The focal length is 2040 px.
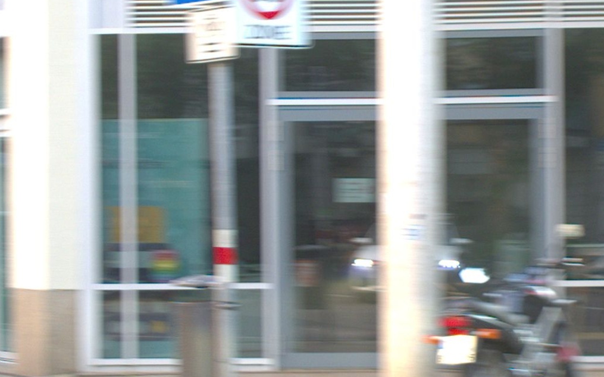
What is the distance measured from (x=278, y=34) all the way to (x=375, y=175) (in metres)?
5.82

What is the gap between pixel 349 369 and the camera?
17.9 m

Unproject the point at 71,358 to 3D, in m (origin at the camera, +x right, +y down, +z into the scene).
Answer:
(-2.03, 1.49, 18.00)

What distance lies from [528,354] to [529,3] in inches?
194

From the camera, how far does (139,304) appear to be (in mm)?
17993

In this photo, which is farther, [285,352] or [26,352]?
[26,352]

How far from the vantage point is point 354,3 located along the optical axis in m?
18.0

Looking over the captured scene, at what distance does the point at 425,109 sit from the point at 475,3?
3.74 m

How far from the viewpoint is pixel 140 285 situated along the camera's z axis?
1799 centimetres

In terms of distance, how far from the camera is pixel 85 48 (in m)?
18.1

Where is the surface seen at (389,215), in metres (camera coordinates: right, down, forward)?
(0.77, 0.24, 17.92)

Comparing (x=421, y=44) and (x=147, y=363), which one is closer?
(x=421, y=44)

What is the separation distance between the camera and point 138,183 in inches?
709

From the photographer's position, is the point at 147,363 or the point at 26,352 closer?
the point at 147,363

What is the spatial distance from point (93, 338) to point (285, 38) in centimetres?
641

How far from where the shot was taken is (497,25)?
58.6 feet

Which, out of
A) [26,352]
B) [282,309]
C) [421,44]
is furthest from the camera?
[26,352]

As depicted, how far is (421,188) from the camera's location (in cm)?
1438

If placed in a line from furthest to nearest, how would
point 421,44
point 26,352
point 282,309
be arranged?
point 26,352
point 282,309
point 421,44

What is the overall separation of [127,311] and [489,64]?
3874mm

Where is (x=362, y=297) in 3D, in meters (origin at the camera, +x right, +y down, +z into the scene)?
(0.54, 0.95, 17.94)

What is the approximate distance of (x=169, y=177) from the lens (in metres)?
18.2

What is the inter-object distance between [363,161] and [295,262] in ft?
3.50
